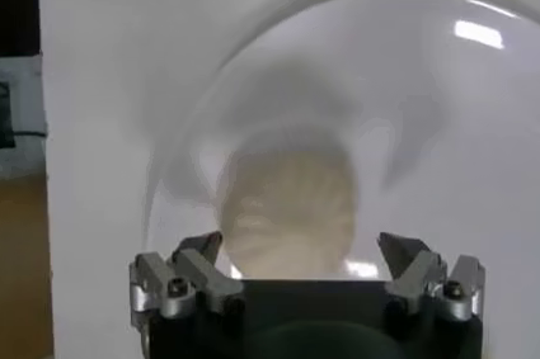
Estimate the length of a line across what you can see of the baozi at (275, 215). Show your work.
Actual span ≈ 8.2 cm
Edge pixels: (220, 215), (353, 215)
Apparent span = 353 − 220 = 133 px
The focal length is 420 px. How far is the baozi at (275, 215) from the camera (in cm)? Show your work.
Depth = focal length × actual span ÷ apparent span = 420 × 8.2 ÷ 133 = 25.9 cm
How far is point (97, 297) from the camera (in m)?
0.254
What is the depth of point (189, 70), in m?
0.264
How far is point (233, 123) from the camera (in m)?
0.256
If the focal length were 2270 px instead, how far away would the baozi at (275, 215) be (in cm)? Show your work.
Depth = focal length × actual span ÷ apparent span = 2270 × 8.2 ÷ 133 = 140.0 cm
